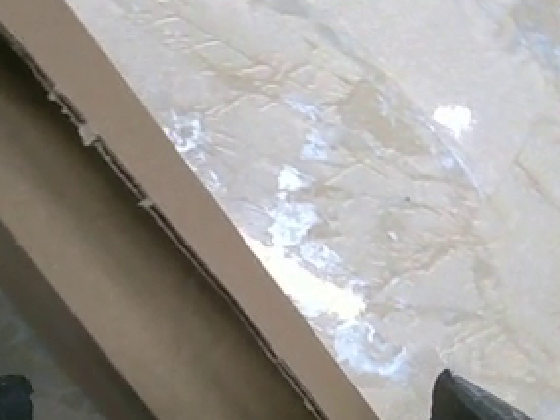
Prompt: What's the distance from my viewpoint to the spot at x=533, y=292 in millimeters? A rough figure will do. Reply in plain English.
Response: The depth is 324 mm.

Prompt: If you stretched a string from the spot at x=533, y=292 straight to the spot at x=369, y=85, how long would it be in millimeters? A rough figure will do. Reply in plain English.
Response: The distance is about 109 mm.

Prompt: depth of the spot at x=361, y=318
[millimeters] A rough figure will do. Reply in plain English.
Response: About 296 mm.

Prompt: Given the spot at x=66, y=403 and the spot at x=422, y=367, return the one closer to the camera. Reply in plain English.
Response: The closer one is the spot at x=66, y=403.

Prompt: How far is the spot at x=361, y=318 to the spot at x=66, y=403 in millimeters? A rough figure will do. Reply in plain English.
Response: About 114 mm.

